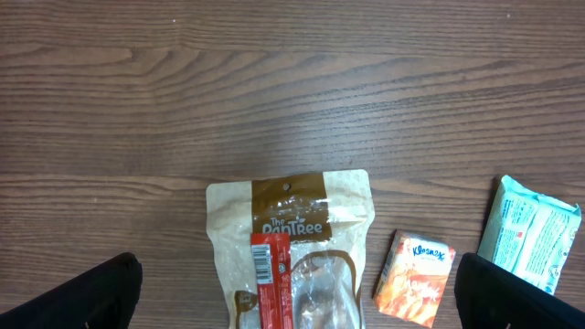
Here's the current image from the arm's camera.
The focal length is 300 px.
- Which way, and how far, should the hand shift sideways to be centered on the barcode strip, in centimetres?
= 2.7 to the left
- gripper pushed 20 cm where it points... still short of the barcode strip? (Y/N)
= N
